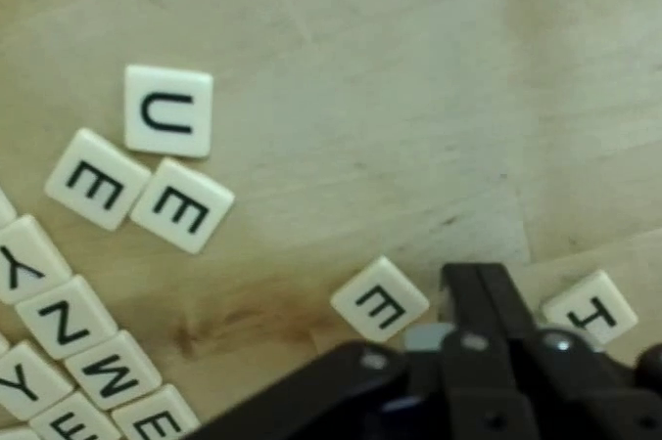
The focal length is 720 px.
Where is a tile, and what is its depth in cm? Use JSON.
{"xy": [97, 179], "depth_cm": 16.5}
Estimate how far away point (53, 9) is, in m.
0.15
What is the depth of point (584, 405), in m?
0.10
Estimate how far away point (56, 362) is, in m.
0.19
